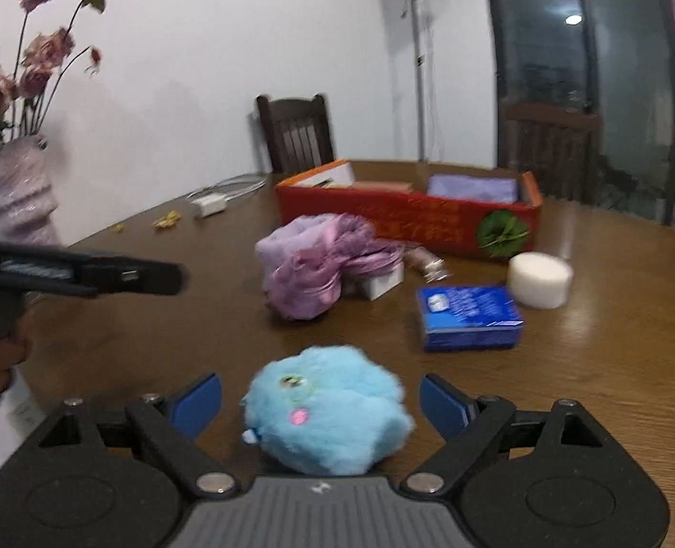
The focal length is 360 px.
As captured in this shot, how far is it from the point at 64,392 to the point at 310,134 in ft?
3.81

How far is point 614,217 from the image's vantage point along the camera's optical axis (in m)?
0.53

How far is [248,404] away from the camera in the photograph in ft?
0.51

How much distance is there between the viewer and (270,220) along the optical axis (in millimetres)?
550

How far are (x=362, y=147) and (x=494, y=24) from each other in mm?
1092

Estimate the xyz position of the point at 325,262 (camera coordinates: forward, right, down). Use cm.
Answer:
(28.1, -0.9, -0.9)

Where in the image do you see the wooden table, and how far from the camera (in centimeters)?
(586, 381), 19.8 centimeters

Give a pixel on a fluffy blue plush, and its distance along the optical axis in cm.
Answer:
(336, 424), 13.5 cm

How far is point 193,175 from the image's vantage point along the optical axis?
0.85 metres

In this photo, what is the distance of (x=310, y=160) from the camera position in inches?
47.87

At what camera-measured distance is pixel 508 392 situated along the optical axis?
7.96 inches

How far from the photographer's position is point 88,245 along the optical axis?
565 mm

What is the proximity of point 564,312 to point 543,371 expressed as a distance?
0.09m

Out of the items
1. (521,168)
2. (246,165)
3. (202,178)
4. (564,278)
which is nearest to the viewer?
(564,278)

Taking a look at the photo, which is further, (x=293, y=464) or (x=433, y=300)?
(x=433, y=300)

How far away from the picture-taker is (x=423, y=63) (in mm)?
1628

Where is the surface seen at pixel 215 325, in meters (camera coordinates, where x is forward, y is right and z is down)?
(0.294, -0.106, 0.045)

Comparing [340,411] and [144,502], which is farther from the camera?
[340,411]

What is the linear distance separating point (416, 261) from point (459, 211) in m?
0.07
